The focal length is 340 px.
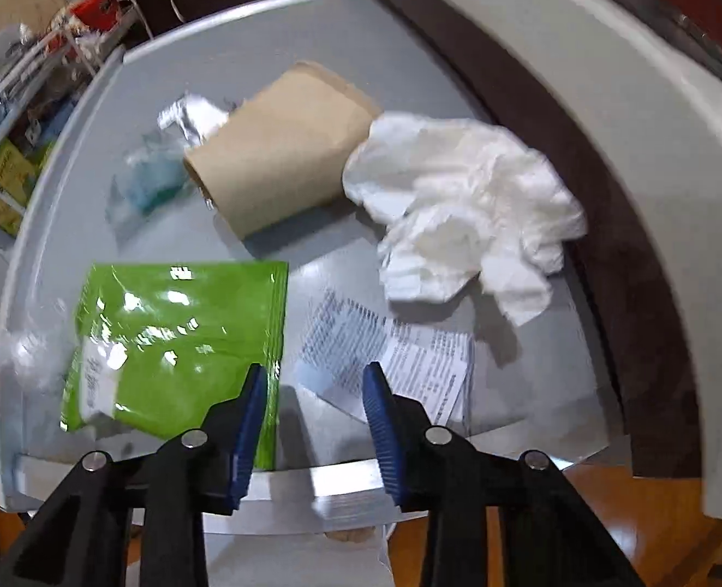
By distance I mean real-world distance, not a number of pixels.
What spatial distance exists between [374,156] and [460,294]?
68 mm

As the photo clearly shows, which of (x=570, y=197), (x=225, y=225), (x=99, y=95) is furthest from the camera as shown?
(x=99, y=95)

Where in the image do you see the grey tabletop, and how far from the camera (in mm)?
(250, 20), 286 mm

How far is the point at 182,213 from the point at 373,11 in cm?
29.7

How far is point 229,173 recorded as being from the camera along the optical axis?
126mm

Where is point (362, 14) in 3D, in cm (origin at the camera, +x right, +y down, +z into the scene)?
(1.4, -29.2, 26.4)

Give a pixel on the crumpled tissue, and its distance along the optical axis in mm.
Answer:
[463,211], 116 mm

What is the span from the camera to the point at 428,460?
2.83 inches

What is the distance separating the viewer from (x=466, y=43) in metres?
0.154

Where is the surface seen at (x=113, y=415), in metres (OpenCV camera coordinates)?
(-0.104, 0.053, 0.109)

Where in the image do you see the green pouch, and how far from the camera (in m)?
[179, 342], 0.130 m

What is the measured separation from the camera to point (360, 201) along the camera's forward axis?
13.6cm

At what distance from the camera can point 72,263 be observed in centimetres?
16.6

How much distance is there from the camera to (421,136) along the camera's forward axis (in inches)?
4.69

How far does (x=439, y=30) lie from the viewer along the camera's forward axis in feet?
0.604

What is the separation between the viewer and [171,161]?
17.3cm

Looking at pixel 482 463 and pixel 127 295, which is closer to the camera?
pixel 482 463

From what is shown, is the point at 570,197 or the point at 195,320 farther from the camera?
the point at 195,320

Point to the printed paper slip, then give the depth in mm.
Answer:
[403, 359], 133 mm

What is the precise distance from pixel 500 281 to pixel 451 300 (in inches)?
1.39

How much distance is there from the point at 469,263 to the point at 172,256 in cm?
14.8
